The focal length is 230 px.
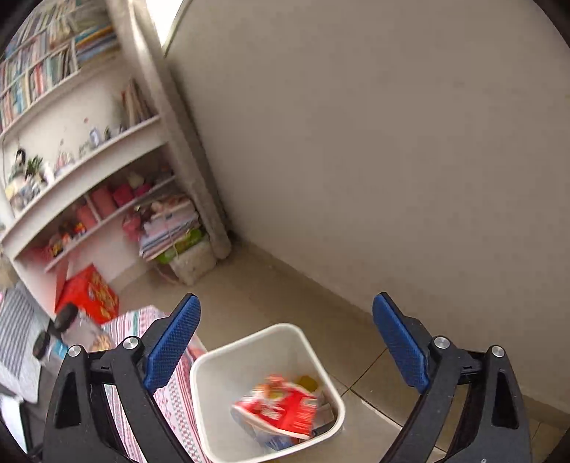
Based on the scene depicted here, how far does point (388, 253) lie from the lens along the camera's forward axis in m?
0.40

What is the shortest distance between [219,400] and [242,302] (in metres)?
0.48

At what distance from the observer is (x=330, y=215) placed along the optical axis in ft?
1.60

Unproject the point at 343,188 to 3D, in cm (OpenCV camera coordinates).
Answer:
(11.1, -8.2, 42.0)

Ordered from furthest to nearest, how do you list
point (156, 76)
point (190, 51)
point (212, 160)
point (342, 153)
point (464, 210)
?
point (212, 160)
point (156, 76)
point (190, 51)
point (342, 153)
point (464, 210)

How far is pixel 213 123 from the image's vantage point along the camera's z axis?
71.3 centimetres

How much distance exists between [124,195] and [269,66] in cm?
98.3

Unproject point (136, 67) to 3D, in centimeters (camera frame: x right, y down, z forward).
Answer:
(-63.4, -69.9, 61.3)

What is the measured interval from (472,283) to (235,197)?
825 mm

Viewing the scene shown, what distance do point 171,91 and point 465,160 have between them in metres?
0.98

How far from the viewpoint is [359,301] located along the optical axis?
555mm

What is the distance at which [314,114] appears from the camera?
1.226ft

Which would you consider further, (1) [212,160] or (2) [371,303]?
(1) [212,160]

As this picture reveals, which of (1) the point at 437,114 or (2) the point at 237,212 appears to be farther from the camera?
(2) the point at 237,212

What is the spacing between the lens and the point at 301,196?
539mm

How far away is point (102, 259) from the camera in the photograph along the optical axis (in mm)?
1032

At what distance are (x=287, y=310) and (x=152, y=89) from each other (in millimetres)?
968

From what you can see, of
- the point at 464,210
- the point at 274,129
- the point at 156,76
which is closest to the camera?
the point at 464,210

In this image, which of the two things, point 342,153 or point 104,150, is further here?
point 104,150

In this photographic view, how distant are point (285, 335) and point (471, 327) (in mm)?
359

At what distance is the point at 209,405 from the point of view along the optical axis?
0.30 m

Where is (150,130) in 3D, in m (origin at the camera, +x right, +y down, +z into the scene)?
(-0.541, -0.407, 0.730)

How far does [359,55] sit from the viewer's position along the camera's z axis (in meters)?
0.24
